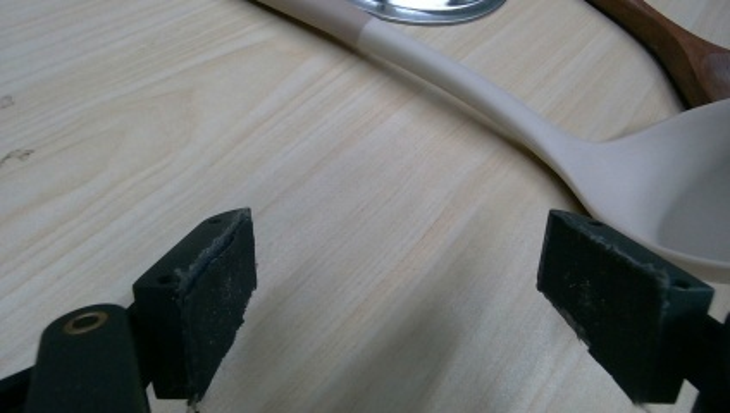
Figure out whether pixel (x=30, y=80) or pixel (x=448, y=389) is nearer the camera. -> Pixel (x=448, y=389).
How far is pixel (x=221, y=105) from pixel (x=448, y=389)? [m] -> 0.134 meters.
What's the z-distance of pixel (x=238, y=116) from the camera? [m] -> 0.150 meters.
